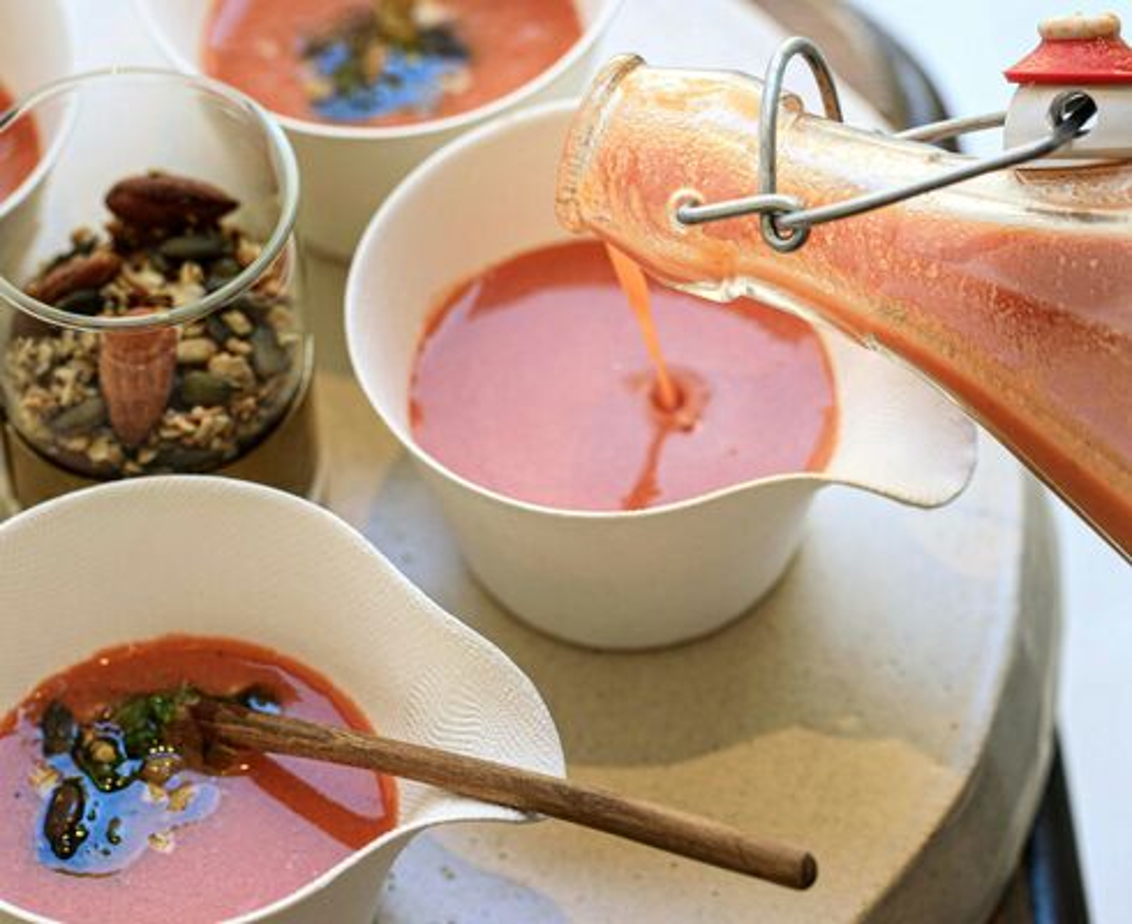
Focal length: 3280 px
The estimated width of the small white bowl at (643, 546) is 9.6 centimetres.
Seen from the camera, the small white bowl at (643, 546) lies at a depth of 57.8 centimetres.
Of the pair the ceramic bowl with soup at (597, 410) and the metal wire clasp at (802, 218), the one farther out is the ceramic bowl with soup.
